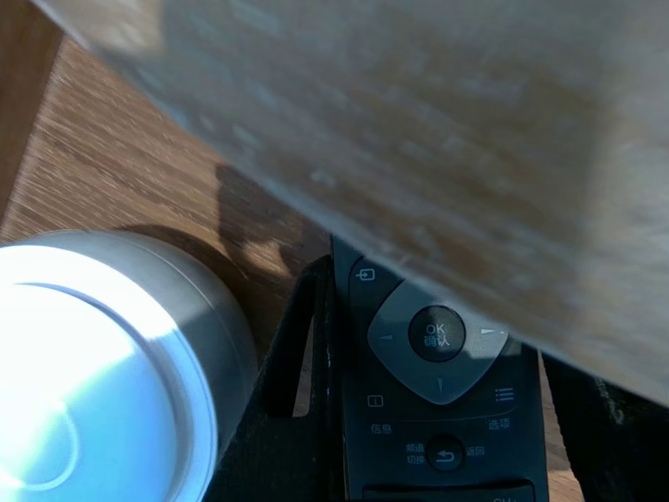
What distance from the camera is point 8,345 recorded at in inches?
4.49

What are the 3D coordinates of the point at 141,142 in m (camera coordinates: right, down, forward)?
(-0.063, -0.035, 0.149)

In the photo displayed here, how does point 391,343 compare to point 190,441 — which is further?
point 190,441

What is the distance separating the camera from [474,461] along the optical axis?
0.080 metres

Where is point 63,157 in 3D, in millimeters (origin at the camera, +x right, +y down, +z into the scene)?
(-89, -31, 151)

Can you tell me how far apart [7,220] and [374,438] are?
15.0 cm

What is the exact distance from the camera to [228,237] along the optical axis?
149mm

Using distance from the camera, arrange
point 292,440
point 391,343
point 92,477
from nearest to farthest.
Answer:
1. point 292,440
2. point 391,343
3. point 92,477

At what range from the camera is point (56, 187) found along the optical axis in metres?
0.153

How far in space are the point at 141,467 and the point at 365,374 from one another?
0.071 metres

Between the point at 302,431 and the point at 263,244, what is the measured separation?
0.094m

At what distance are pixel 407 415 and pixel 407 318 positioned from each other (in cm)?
1.8

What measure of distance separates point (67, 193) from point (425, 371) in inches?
5.27

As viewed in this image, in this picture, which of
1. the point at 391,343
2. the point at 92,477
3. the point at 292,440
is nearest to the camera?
the point at 292,440

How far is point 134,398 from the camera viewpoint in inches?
4.50

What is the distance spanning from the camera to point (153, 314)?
116 millimetres

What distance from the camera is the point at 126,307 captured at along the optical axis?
116 millimetres

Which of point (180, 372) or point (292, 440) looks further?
point (180, 372)

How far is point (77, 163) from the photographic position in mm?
151

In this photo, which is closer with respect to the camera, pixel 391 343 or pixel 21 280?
pixel 391 343

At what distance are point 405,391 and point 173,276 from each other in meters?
0.077

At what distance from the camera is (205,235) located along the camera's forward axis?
15.0 cm

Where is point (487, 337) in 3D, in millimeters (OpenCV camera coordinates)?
(28, 16, 81)
